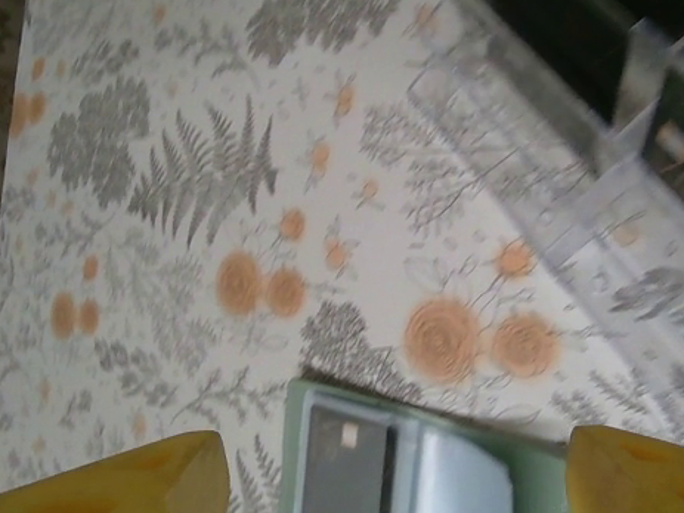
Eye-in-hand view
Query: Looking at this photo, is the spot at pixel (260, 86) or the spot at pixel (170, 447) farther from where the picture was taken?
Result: the spot at pixel (260, 86)
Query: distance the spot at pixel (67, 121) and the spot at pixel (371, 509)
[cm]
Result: 42.2 cm
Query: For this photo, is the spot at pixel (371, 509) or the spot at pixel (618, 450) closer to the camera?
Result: the spot at pixel (618, 450)
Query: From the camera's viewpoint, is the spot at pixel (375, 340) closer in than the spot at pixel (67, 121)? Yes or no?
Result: yes
